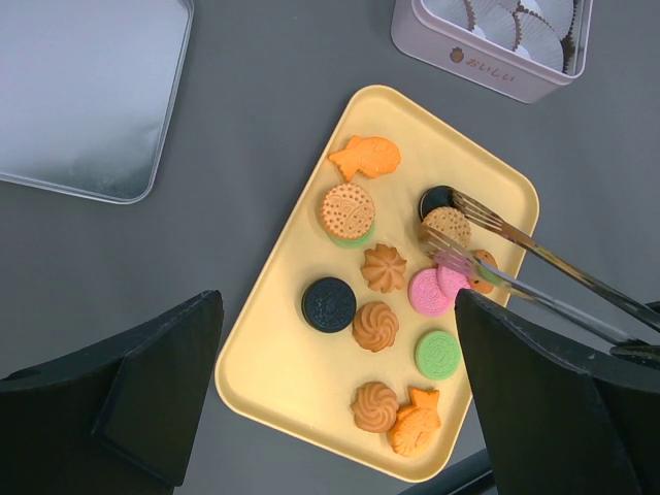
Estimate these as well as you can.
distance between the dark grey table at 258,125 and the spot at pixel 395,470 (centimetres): 31.3
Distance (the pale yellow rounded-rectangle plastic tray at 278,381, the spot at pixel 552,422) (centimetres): 26.7
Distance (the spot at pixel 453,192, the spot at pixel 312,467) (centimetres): 26.7
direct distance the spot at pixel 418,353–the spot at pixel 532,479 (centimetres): 26.8
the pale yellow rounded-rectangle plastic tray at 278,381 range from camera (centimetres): 32.3
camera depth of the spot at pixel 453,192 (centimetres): 37.1
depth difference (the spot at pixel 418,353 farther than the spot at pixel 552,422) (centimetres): 27.2
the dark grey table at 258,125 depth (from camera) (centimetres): 33.8
